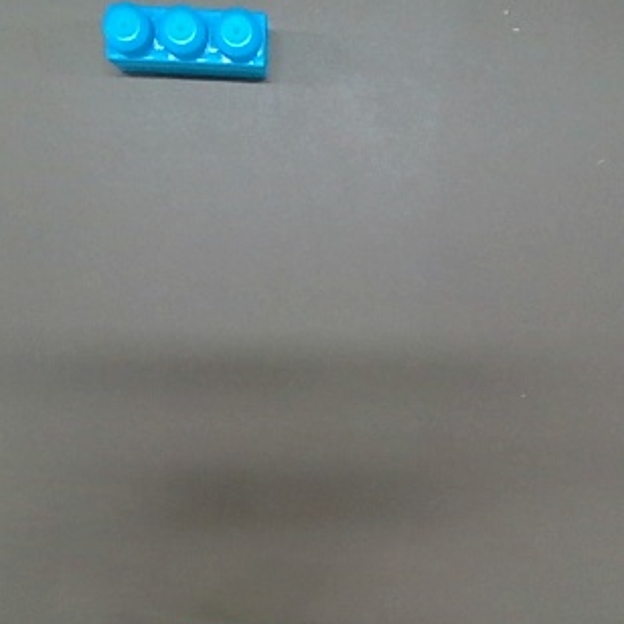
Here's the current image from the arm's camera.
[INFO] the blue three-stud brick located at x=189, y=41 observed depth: 18.0 in
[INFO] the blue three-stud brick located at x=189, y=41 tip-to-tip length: 3.7 in
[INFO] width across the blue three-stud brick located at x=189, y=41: 1.6 in
